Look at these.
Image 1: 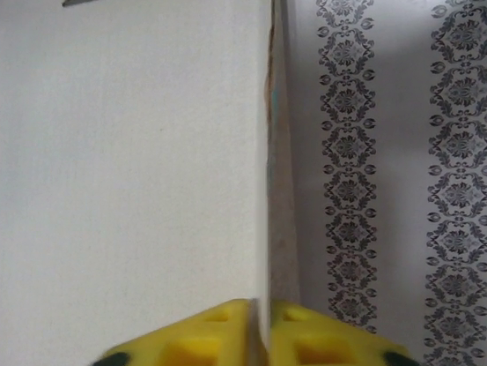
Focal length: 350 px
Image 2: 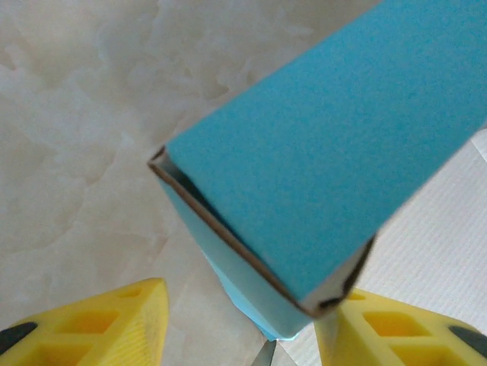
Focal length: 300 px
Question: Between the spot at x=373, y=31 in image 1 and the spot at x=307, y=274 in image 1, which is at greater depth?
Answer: spot at x=307, y=274 in image 1

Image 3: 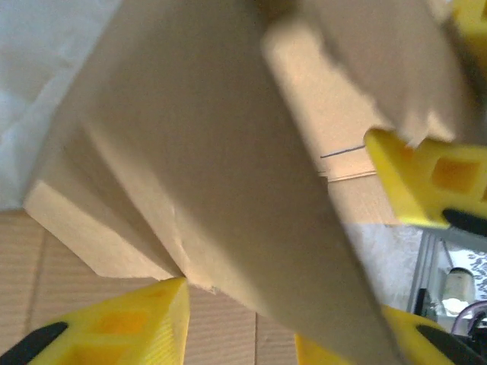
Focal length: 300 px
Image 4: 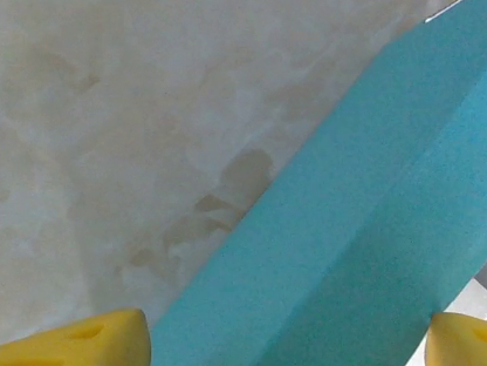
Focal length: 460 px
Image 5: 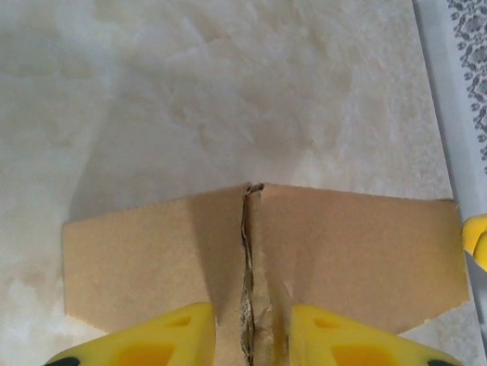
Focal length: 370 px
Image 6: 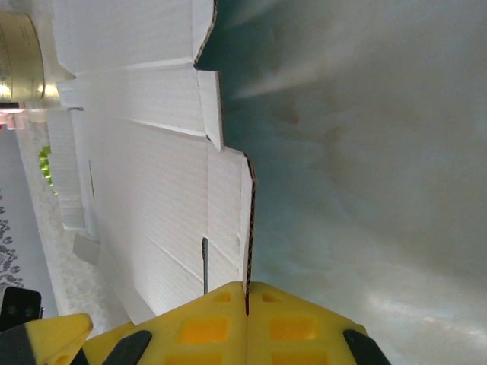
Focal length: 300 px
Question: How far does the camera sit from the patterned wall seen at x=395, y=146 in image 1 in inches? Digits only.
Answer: 16.9

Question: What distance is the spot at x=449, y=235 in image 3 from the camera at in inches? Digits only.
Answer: 3.8

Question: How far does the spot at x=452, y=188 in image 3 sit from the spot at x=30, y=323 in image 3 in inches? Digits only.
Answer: 6.7

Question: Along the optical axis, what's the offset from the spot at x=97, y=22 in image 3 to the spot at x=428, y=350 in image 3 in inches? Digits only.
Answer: -4.6

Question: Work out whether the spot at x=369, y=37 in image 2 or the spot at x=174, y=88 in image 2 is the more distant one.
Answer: spot at x=174, y=88 in image 2

